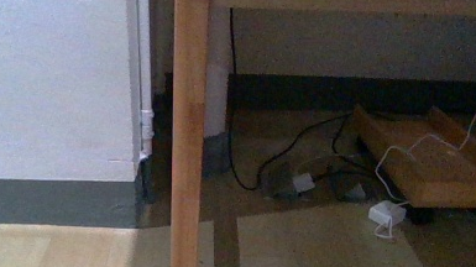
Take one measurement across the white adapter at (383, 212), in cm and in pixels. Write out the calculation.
Real span ≈ 6.5 cm
Edge pixels: (373, 208), (401, 220)
Span in pixels = √((401 − 373)² + (220 − 208)²) = 30 px
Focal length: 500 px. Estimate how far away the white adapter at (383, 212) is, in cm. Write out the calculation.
Depth = focal length × real span / span in pixels = 500 × 6.5 / 30 = 108.3 cm
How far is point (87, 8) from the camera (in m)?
0.802
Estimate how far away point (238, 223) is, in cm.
106.8
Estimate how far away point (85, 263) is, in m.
0.934
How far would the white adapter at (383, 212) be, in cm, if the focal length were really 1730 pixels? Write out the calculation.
Depth = focal length × real span / span in pixels = 1730 × 6.5 / 30 = 374.8 cm
